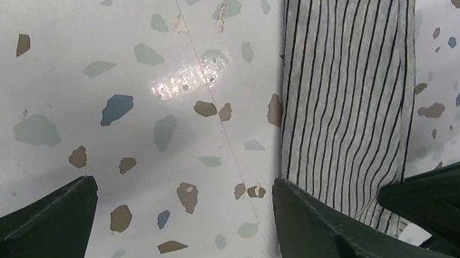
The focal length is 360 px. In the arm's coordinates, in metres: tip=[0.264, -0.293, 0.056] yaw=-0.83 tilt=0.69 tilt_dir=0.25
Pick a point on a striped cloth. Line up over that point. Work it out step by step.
Striped cloth: pixel (349, 68)
Going straight down, the gripper lands at: (156, 154)
Gap right in the picture ~ 0.128 m
Gap up in the picture ~ 0.043 m
Picture right, in the arm's axes = (cos(yaw), sin(yaw)) = (cos(-0.83), sin(-0.83)) = (0.675, -0.738)
Picture up, in the arm's axes = (-sin(yaw), cos(yaw)) = (0.738, 0.675)
Move = gap right * picture right + gap up * picture up = 0.128 * (0.675, -0.738) + 0.043 * (0.738, 0.675) = (0.118, -0.065) m
New position = tip + move = (0.264, -0.293) + (0.118, -0.065) = (0.382, -0.358) m
Length of the move = sqrt(0.118**2 + (-0.065)**2) = 0.135 m
Lined up before the move (within 0.02 m)? 0.135 >= 0.02, so no
